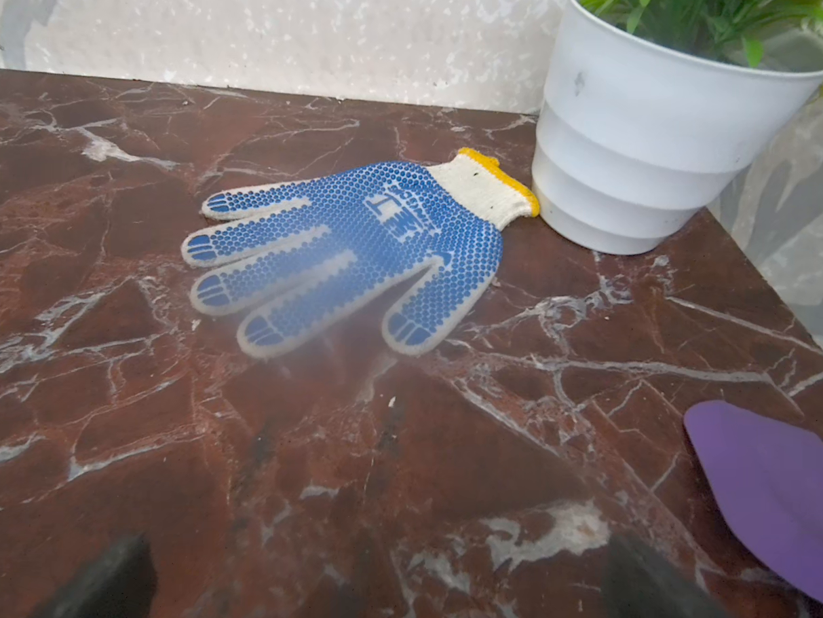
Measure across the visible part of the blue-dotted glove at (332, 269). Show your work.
True size ≈ 17.7 cm
Endpoints: (191, 296), (500, 239)
Apparent size = √((500 - 191)² + (296 - 239)²) = 314 px
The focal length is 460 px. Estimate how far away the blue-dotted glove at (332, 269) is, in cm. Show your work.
Distance = focal length × true size / apparent size = 460 × 17.7 / 314 = 25.9 cm
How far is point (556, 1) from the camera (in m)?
0.396
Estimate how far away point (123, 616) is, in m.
0.085
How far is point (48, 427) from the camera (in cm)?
18.5
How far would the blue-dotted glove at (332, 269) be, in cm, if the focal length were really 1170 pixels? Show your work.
Distance = focal length × true size / apparent size = 1170 × 17.7 / 314 = 66.0 cm
